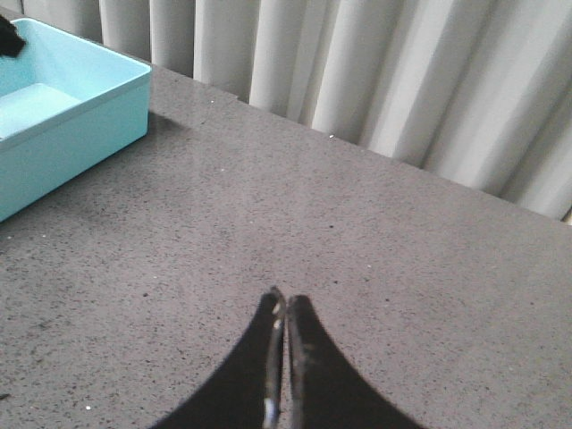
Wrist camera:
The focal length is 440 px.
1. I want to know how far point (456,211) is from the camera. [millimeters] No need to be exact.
623
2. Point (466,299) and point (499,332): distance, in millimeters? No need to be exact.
46
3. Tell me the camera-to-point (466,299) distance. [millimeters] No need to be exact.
501
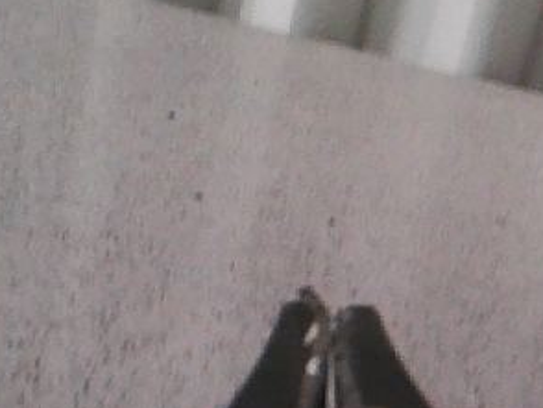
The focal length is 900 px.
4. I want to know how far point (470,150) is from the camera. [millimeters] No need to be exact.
512
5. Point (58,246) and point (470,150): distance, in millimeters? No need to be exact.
260
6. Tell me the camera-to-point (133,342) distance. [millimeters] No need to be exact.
301
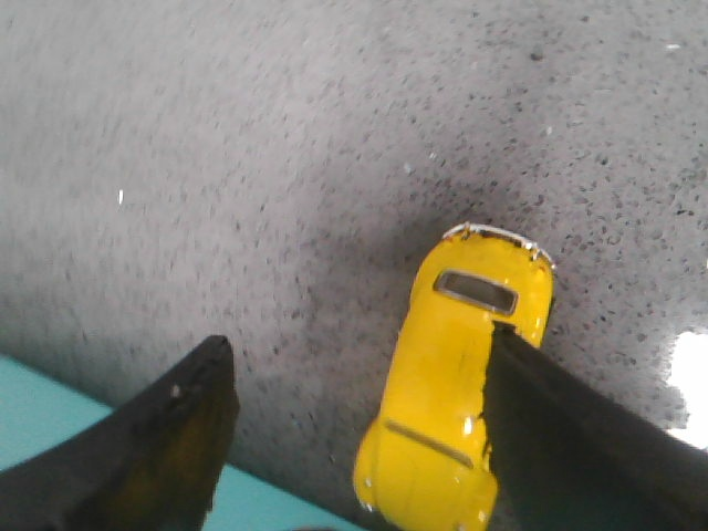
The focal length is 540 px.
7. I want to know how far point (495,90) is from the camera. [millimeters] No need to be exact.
212
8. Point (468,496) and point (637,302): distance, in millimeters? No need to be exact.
87
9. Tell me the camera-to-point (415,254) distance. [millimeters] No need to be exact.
214
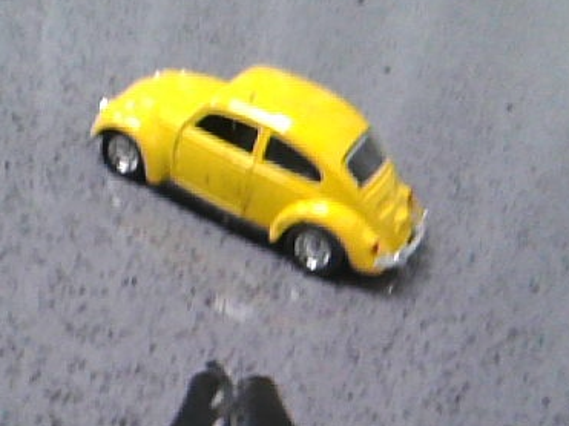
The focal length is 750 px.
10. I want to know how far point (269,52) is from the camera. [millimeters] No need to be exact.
353
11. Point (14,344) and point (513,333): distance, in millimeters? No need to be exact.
140
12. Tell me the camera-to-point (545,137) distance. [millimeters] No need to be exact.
346
